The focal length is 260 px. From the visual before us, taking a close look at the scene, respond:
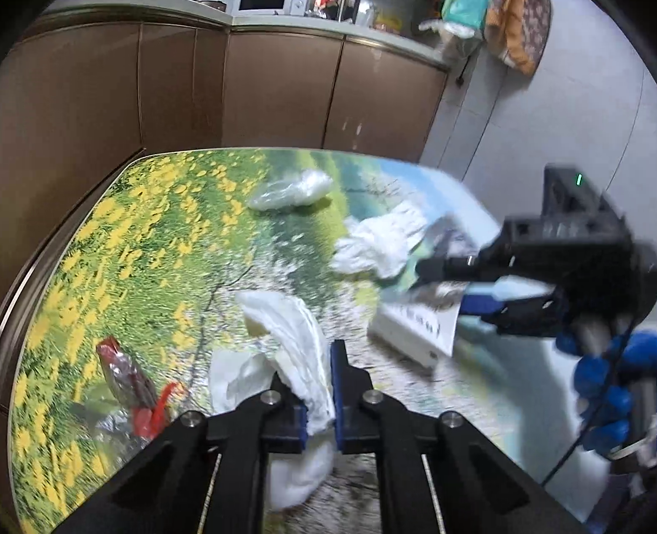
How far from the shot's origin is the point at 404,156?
107.9 cm

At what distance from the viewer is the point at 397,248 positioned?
21.6 cm

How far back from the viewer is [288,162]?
344 millimetres

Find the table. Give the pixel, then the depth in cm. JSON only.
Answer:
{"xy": [149, 231], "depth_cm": 20.4}

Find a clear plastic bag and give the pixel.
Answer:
(290,191)

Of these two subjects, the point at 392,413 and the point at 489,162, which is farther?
the point at 489,162

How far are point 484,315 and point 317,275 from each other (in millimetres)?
133

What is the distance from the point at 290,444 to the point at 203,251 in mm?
177

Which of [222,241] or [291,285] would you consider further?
[222,241]

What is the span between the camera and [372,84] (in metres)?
0.837

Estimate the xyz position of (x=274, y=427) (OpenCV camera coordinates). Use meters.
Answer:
(-0.016, 0.049, 0.067)

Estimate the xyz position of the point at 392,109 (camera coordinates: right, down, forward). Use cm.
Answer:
(26.7, -66.0, 91.6)

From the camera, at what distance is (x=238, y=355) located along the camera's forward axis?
5.69 inches

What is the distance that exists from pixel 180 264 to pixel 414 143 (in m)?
1.136

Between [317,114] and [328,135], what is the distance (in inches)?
4.26

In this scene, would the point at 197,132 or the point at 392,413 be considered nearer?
the point at 392,413

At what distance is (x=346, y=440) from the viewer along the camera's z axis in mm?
64

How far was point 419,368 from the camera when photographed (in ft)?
0.529

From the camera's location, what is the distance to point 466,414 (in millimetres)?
139
